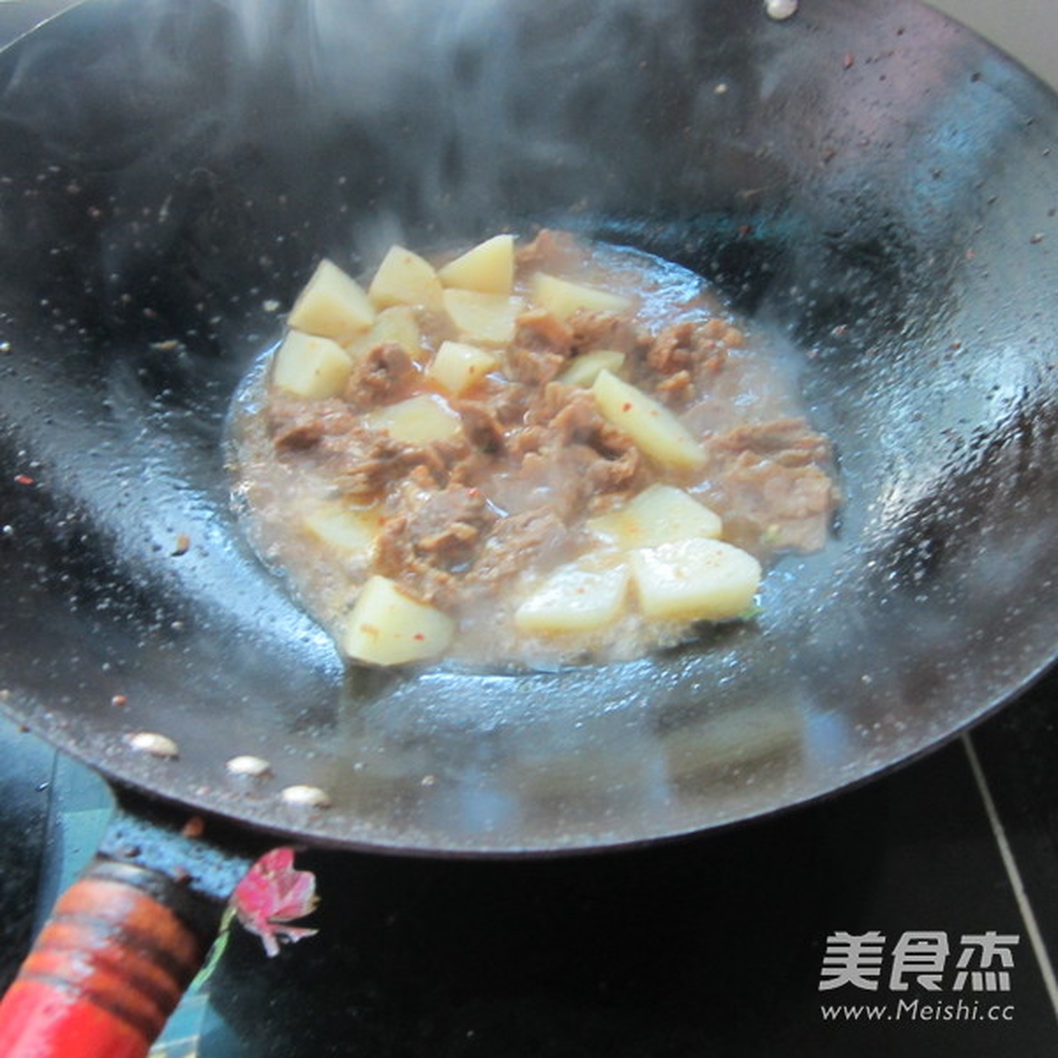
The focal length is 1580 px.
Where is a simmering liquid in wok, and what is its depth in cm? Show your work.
Position in the image: (524, 454)
Opposite edges: (238, 448), (831, 469)
Size in pixels = sqrt((831 - 238)^2 + (469 - 448)^2) = 593 px
True size: about 17.8 cm
Depth = focal length * true size / size in pixels = 1580 * 17.8 / 593 = 47.4 cm
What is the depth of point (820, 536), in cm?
45.1
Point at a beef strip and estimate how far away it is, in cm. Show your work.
Position in the image: (773, 485)
Opposite edges: (739, 427), (810, 551)
Size in pixels = sqrt((810 - 739)^2 + (551 - 427)^2) = 143 px
True size: about 4.2 cm
Depth = focal length * true size / size in pixels = 1580 * 4.2 / 143 = 46.4 cm
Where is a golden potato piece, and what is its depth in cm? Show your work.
Position in the image: (695, 581)
Opposite edges: (632, 577), (759, 581)
Size in pixels = sqrt((759 - 632)^2 + (581 - 577)^2) = 127 px
True size: about 3.5 cm
Depth = focal length * true size / size in pixels = 1580 * 3.5 / 127 = 43.5 cm
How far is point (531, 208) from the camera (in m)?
0.54
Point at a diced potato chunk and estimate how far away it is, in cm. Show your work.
Position in the image: (656, 519)
Opposite edges: (586, 526), (718, 515)
Size in pixels = sqrt((718 - 586)^2 + (526 - 515)^2) = 132 px
True size: about 3.8 cm
Depth = focal length * true size / size in pixels = 1580 * 3.8 / 132 = 45.5 cm
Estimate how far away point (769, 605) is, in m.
0.44
